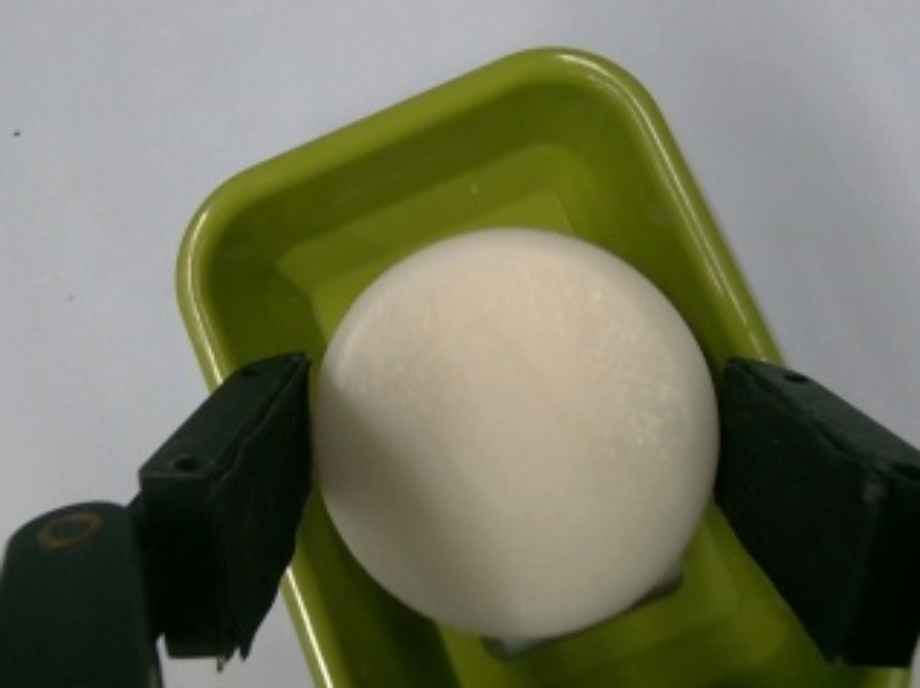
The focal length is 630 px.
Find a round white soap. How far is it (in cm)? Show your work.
Pixel: (516, 432)
Endpoints: (514, 229), (514, 637)
Apparent span = 637 - 229 = 408 px
Actual span ≈ 5.1 cm
Depth = focal length · actual span / apparent span = 630 · 5.1 / 408 = 7.9 cm
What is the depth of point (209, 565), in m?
0.07
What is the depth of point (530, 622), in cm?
7.7
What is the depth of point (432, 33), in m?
0.15
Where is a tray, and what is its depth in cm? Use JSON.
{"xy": [530, 145], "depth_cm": 12.5}
